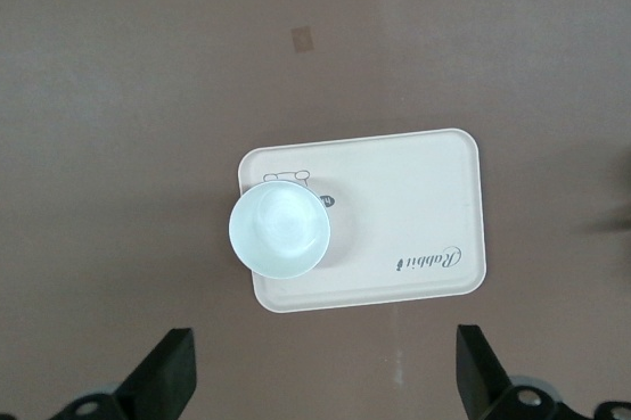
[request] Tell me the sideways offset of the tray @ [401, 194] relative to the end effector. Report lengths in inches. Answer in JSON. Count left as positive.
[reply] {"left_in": -2.7}
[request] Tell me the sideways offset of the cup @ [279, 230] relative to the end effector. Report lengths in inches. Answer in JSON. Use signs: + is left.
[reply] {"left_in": 3.4}
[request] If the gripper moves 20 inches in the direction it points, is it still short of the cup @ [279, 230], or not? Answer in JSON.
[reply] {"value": false}
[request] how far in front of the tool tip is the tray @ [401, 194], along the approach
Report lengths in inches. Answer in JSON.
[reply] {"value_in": 16.0}
